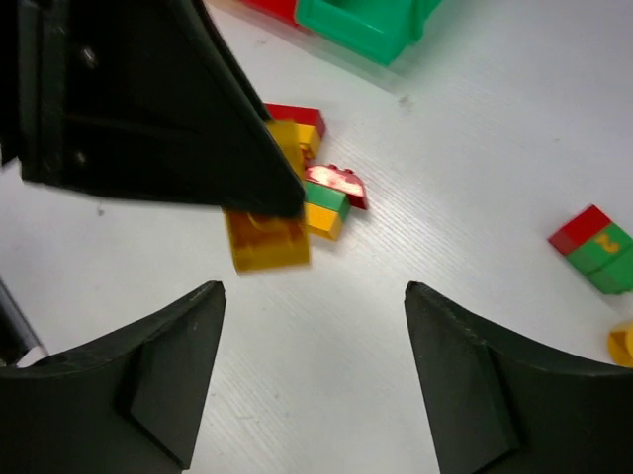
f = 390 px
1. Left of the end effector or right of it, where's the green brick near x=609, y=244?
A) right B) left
A)
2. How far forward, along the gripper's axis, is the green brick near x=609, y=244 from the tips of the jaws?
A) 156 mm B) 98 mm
B)
